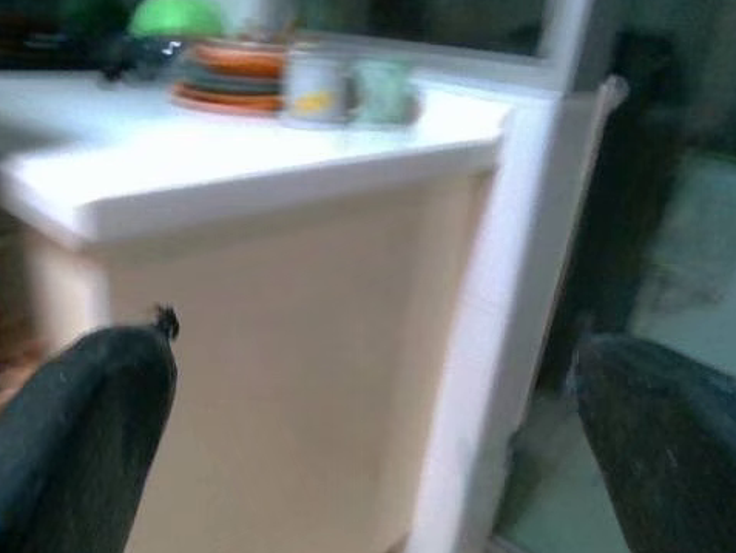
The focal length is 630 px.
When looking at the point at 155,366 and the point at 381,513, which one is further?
the point at 381,513

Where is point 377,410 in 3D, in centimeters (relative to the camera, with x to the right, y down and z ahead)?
(1.0, 17.6, 82.3)

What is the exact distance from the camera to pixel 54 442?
6.1 cm

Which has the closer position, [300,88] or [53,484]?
[53,484]

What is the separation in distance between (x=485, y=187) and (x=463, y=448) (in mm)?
405

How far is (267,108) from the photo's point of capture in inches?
30.69

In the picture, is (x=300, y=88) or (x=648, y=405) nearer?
(x=648, y=405)

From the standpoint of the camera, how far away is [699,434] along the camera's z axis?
7.3 centimetres

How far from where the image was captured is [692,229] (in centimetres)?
87.0

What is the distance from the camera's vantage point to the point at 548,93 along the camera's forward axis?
0.745 m

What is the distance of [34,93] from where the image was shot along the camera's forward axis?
766 millimetres

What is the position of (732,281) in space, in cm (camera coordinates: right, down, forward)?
(47.9, 0.8, 86.5)

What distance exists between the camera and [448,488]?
101.4 cm

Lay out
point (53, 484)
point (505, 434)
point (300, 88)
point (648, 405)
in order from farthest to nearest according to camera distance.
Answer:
1. point (505, 434)
2. point (300, 88)
3. point (648, 405)
4. point (53, 484)

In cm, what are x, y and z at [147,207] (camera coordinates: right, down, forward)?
(-15.7, -4.8, 43.9)

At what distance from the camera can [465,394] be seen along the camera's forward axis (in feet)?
2.995

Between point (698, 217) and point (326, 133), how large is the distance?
512 mm

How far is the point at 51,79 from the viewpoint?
2.770 ft

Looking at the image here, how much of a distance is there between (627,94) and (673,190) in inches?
5.61

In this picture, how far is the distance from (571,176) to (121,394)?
2.644ft

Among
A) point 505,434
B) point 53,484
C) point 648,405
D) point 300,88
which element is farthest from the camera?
point 505,434

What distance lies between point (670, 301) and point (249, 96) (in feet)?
2.086

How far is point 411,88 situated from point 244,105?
0.679ft
